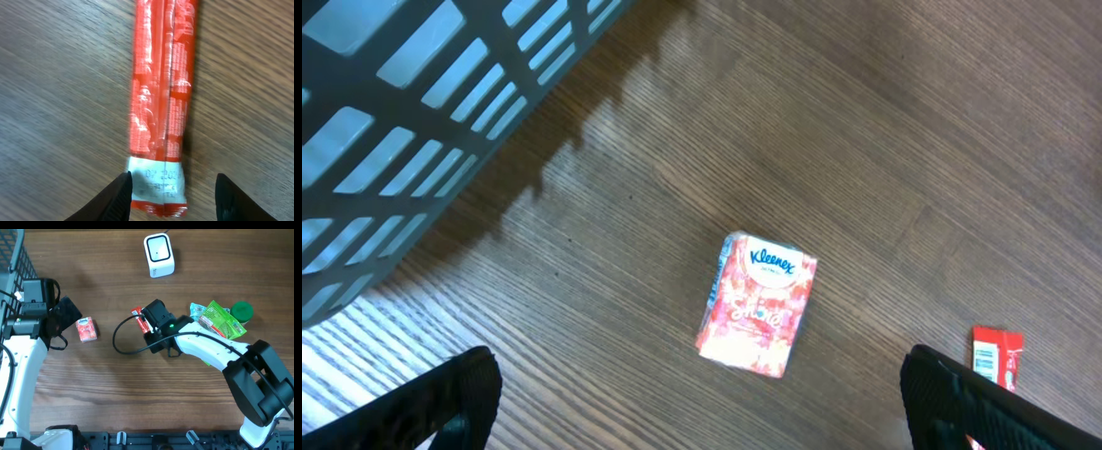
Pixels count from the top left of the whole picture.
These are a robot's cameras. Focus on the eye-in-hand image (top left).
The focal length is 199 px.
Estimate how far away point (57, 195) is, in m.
0.11
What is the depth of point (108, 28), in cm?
10.4
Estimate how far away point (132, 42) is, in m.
0.10
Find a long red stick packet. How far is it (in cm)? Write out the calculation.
Location: (161, 92)
Opposite edges: (130, 106), (187, 109)
Size in pixels = sqrt((187 - 130)^2 + (109 - 106)^2) = 57 px
Actual size ≈ 2.9 cm
Depth = focal length * actual size / size in pixels = 199 * 2.9 / 57 = 10.1 cm
